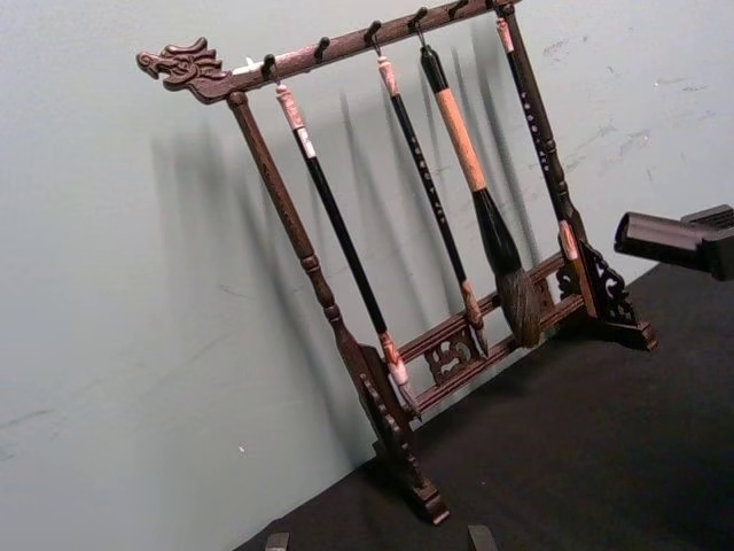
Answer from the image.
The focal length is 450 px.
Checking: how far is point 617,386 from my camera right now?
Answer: 47 centimeters
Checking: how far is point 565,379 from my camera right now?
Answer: 50 centimeters
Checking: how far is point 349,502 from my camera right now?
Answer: 46 centimeters
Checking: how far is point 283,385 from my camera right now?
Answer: 49 centimeters
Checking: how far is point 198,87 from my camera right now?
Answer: 34 centimeters
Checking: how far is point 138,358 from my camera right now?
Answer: 45 centimeters
